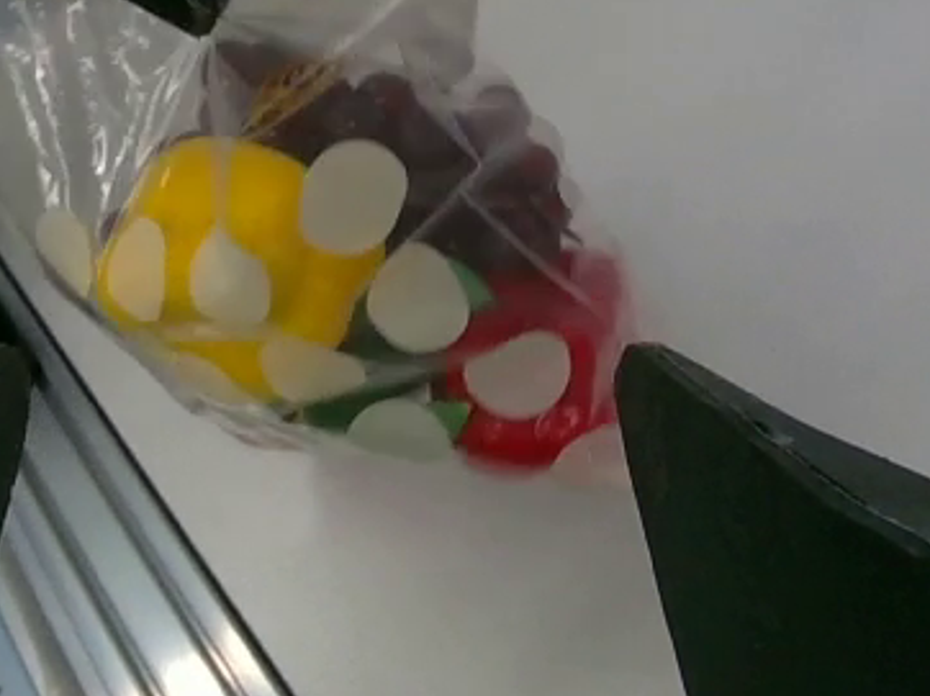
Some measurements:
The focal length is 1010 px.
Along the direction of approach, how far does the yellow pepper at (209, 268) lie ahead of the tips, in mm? ~78 mm
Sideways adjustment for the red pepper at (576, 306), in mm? 70 mm to the right
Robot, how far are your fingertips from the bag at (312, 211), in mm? ~105 mm
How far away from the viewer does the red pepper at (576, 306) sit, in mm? ~285 mm
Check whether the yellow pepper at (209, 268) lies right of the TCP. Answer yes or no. no
